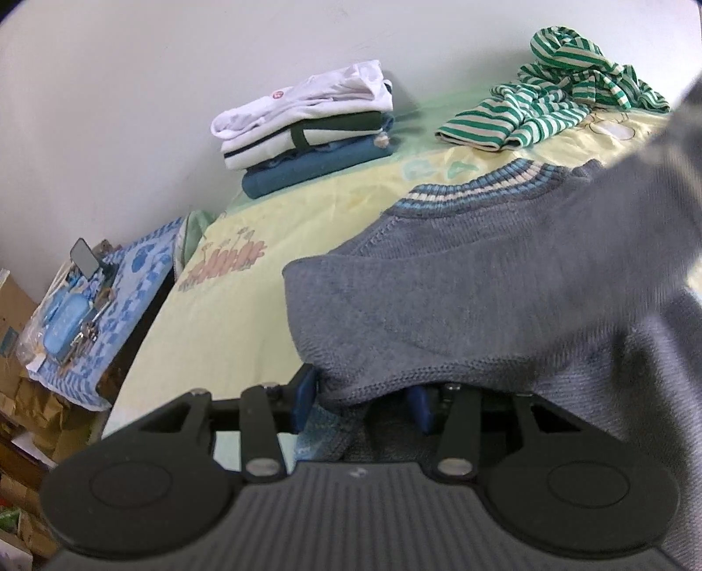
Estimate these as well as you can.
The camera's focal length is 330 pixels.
Depth of the rumpled green striped shirt at column 557, row 101 from the viewer? No need to be exact. The rumpled green striped shirt at column 557, row 101 sits about 14 in away.
Seen from the camera, which is farther off, the surface at column 172, row 262 or the yellow bedsheet at column 246, row 316? the surface at column 172, row 262
Check which of the surface at column 564, row 62 and the surface at column 252, row 449 is farther from the camera. That would be the surface at column 564, row 62.
What's the distance from my viewpoint to the surface at column 480, row 122? No need to be exact. Looks like 14 in.
From the camera's viewpoint, is the surface at column 499, row 161 closer in than the surface at column 223, row 230? yep
the depth at the surface at column 428, row 399? No need to be exact. It's roughly 4 in from the lens.
